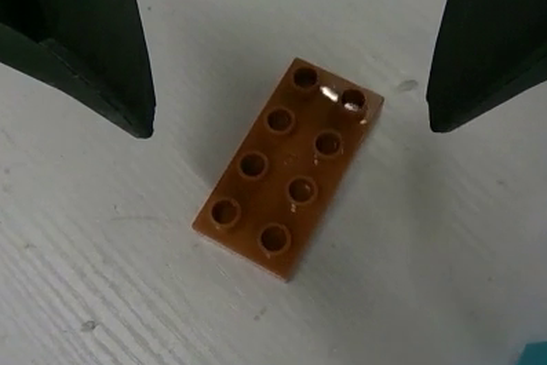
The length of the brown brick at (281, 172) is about 6.2 cm.
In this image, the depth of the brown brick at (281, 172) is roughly 15.9 cm.
